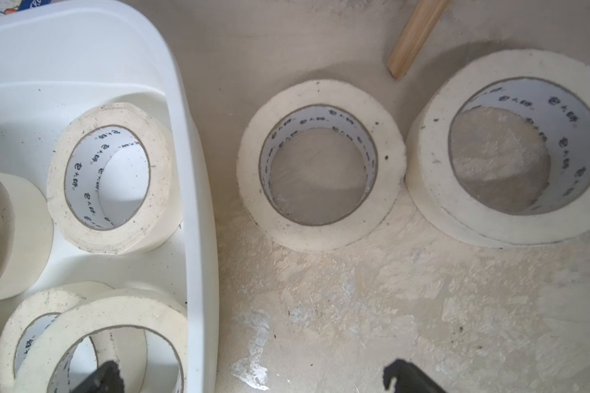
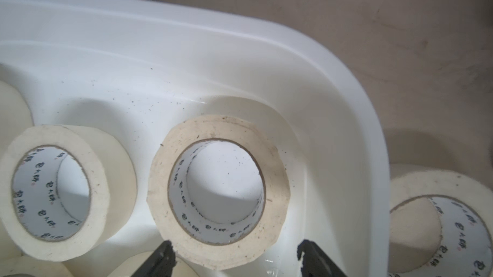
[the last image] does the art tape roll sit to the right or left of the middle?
left

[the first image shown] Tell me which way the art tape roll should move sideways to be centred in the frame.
left

